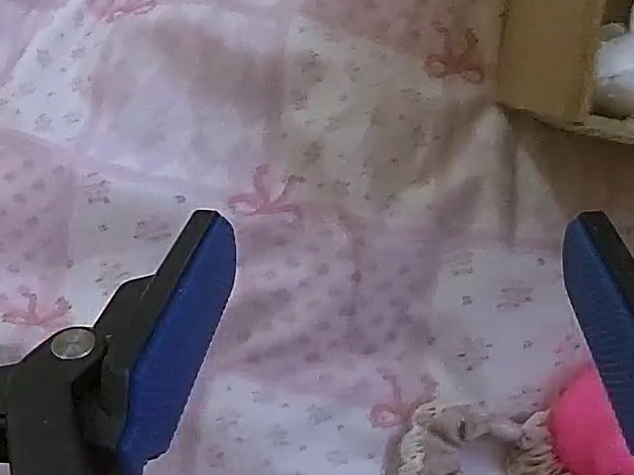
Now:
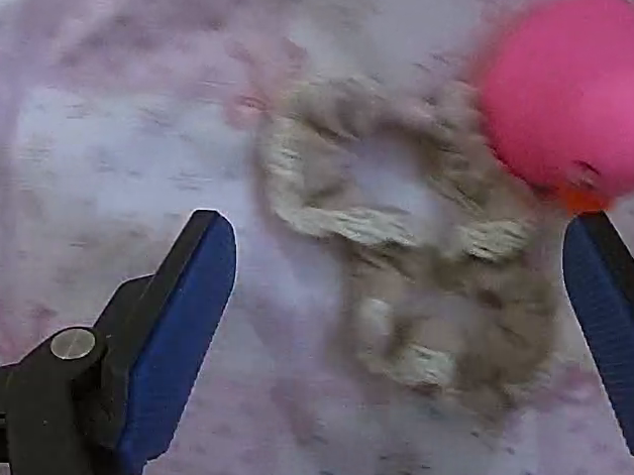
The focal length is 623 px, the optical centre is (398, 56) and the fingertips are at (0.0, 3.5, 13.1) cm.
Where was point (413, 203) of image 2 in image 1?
out of view
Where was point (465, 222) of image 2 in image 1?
out of view
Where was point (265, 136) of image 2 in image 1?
[401, 436]
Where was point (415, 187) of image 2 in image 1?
out of view
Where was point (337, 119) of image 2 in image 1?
[456, 432]
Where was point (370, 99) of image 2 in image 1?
[479, 421]
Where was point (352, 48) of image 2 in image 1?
[468, 382]
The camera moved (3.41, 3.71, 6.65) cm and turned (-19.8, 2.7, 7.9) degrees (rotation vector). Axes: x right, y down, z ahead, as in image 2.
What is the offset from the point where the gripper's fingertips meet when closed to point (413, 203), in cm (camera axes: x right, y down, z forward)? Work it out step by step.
Match in image 1: out of view, so can't triangulate
Estimated depth ≈ 14.0 cm
Right of the camera = (x - centre x) · depth / focal length = (413 - 398) · 14.0 / 623 = 0.3 cm
Down from the camera = (y - centre y) · depth / focal length = (203 - 56) · 14.0 / 623 = 3.3 cm
From the fingertips = (right, down, depth) - fingertips = (0.3, 3.3, 14.0) - (0.0, 3.5, 13.1) = (0.3, -0.2, 0.9) cm
Would closing now pinch that exact spot? maybe
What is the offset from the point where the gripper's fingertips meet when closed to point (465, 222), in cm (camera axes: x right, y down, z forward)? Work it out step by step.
Match in image 1: out of view, so can't triangulate
Estimated depth ≈ 13.9 cm
Right of the camera = (x - centre x) · depth / focal length = (465 - 398) · 13.9 / 623 = 1.5 cm
Down from the camera = (y - centre y) · depth / focal length = (222 - 56) · 13.9 / 623 = 3.7 cm
From the fingertips = (right, down, depth) - fingertips = (1.5, 3.7, 13.9) - (0.0, 3.5, 13.1) = (1.5, 0.2, 0.8) cm
Would closing now pinch that exact spot? maybe
